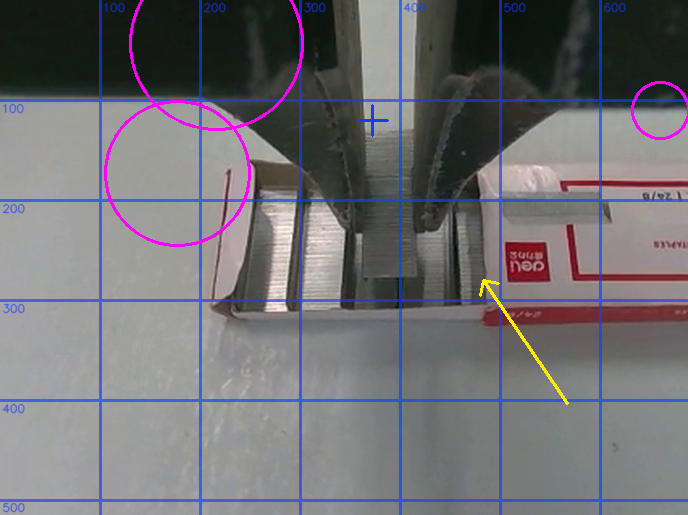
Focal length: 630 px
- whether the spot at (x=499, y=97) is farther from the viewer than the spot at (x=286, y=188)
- no
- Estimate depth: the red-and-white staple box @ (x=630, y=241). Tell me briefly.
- 14.5cm or so.
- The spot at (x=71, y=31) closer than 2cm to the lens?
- no
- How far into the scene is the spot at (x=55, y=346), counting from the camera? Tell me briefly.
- Roughly 15.3cm.
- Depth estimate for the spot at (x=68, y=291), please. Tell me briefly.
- It's about 15.9cm away.
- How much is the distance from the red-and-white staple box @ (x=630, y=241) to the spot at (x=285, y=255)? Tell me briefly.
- I get 8.2cm.
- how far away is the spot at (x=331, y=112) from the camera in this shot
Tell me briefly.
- Roughly 8.3cm.
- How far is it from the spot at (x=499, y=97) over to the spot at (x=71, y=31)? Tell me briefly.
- I get 5.4cm.
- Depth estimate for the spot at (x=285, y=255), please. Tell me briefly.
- 15.6cm or so.
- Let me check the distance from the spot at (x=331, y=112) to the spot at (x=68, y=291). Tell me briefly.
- Best guess: 10.5cm.
